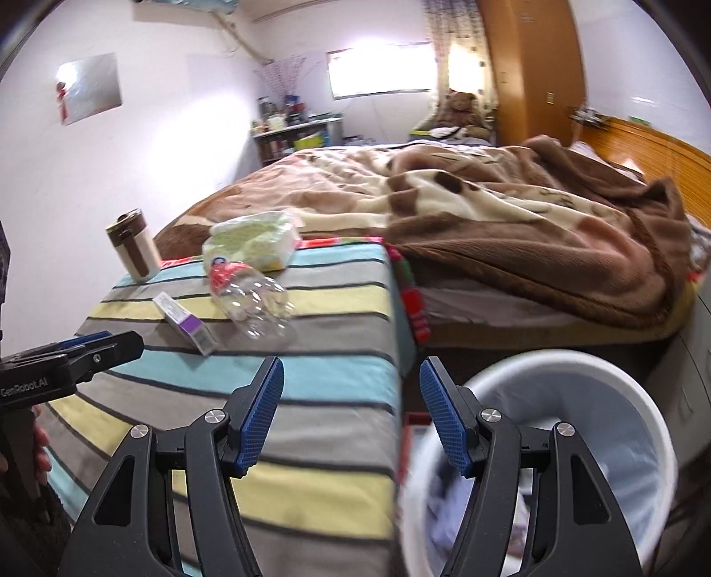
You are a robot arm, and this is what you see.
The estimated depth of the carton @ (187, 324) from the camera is 248mm.
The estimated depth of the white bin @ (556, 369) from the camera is 182mm.
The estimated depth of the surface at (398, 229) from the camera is 512mm.
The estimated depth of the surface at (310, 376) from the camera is 224mm.
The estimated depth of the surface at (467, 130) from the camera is 1822mm.
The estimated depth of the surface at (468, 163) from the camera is 700mm.
